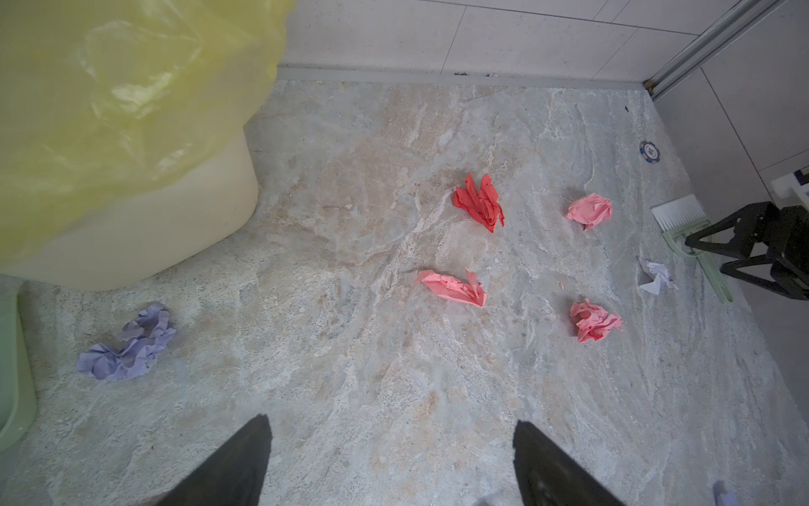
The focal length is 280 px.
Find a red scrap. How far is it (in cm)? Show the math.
Pixel: (478, 203)
Edge pixels: (472, 217), (494, 187)
Apparent span = sqrt((494 - 472)^2 + (217 - 187)^2) = 37 px
Actual span ≈ 4.5 cm
Distance = focal length * actual span / apparent span = 280 * 4.5 / 37 = 34.1 cm
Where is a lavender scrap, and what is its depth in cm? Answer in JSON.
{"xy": [127, 346], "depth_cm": 23.6}
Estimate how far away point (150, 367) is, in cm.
24.3
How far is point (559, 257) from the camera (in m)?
0.380
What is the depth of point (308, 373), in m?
0.274
